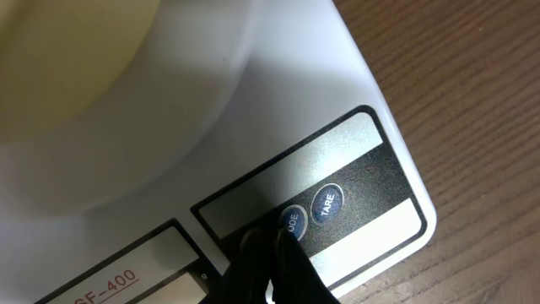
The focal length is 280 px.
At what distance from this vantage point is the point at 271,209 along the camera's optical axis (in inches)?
3.59

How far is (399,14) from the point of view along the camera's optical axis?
107 millimetres

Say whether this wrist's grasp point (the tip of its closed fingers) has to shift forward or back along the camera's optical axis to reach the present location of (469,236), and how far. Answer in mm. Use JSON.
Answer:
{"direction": "forward", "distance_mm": 24}

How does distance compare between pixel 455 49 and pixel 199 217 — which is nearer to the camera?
pixel 199 217

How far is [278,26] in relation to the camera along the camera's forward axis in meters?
0.080

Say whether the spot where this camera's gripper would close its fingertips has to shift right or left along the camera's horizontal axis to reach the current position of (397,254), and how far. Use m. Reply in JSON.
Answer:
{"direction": "right", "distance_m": 0.048}

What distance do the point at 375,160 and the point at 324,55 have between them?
0.038m

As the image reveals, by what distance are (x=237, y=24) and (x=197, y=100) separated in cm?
2.3

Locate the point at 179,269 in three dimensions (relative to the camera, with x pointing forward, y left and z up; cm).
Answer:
(9.3, 3.2, -4.0)

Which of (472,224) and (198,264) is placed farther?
(472,224)

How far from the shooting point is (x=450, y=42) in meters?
0.109

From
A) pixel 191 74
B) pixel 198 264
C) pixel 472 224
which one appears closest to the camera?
pixel 191 74

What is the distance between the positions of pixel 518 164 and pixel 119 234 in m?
0.159

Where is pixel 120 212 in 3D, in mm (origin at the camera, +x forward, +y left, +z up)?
(86, 48, -19)

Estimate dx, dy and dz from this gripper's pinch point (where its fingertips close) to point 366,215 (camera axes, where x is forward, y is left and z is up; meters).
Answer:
(0.001, -0.034, 0.011)

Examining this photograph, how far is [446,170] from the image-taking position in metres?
0.115

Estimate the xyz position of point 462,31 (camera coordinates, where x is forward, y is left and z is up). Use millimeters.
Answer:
(109, -76, 48)

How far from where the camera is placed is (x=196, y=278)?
0.094 meters

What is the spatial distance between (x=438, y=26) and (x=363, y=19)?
31 mm

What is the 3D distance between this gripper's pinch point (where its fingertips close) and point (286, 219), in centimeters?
1.3

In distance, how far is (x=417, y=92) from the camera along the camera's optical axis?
110 millimetres

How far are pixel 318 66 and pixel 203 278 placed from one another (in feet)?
0.262

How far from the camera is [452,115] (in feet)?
0.369

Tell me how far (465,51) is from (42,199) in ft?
0.510

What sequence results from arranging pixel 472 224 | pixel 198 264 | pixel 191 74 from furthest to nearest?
pixel 472 224
pixel 198 264
pixel 191 74

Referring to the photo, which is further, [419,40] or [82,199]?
[419,40]

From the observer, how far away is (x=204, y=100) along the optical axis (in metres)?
0.075
